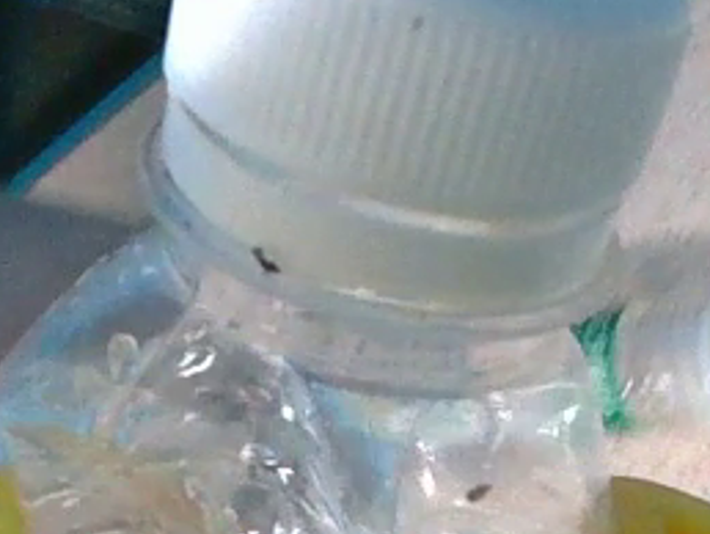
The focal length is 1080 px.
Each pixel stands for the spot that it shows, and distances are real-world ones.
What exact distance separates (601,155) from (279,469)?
30mm

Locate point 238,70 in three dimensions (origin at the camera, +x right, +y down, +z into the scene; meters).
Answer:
(-0.008, -0.013, 0.069)

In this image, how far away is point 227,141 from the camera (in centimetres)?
7.1

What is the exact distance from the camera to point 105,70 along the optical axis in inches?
29.32

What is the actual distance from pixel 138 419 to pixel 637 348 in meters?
0.271

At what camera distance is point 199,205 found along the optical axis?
7.3 centimetres

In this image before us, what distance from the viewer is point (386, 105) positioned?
6.6 cm

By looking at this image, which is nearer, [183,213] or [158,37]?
[183,213]

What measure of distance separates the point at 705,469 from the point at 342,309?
1.009 ft

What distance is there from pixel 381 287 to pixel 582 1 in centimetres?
2.3

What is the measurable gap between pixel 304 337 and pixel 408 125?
0.017 m

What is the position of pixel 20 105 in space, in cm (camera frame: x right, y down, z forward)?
(-24.9, -12.0, 78.4)

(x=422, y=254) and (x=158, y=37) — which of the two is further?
(x=158, y=37)

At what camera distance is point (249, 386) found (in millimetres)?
75

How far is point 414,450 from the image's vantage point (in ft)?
0.253

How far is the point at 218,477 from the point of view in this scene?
0.076 m

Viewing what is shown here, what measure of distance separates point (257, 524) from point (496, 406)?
0.019 meters

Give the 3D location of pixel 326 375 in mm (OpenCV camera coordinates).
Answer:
(-2, 7, 75)

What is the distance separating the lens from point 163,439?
77mm

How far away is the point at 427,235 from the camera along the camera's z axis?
0.071 meters
